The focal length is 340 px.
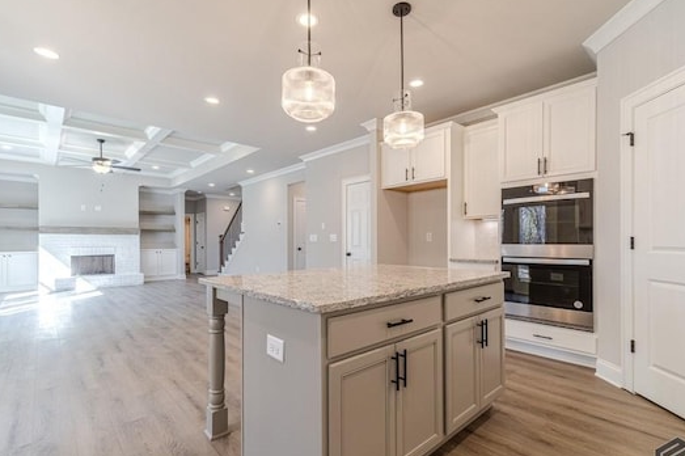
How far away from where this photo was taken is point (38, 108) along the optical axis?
4861 mm

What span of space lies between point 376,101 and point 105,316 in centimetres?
517

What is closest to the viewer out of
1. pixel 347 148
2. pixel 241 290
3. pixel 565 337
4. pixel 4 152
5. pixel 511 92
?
pixel 241 290

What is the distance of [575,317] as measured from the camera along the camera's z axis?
3.03 metres

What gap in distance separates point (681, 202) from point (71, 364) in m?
5.03

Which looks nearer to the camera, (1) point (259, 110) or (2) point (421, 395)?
(2) point (421, 395)

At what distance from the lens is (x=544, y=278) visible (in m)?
3.24

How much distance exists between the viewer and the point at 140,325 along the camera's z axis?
469cm

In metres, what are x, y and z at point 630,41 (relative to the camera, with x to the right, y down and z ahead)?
(2.13, -1.37, 2.57)

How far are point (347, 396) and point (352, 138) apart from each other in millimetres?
4562

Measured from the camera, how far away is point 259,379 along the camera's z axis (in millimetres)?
1534

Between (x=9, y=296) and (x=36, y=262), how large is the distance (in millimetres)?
1422

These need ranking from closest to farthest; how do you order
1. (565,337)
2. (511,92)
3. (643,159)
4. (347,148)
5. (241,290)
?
(241,290) → (643,159) → (565,337) → (511,92) → (347,148)

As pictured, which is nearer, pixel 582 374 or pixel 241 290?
pixel 241 290

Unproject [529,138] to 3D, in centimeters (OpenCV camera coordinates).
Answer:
(184, -88, 338)

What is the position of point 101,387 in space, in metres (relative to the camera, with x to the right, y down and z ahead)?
(-1.93, 1.28, 2.69)

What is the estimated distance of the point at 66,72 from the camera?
326cm

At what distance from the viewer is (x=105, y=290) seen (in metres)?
8.18

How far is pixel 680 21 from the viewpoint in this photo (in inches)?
86.1

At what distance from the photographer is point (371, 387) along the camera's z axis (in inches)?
53.9

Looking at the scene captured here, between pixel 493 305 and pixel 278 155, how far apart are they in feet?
16.8

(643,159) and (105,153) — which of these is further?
(105,153)

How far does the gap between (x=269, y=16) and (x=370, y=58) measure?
963 millimetres
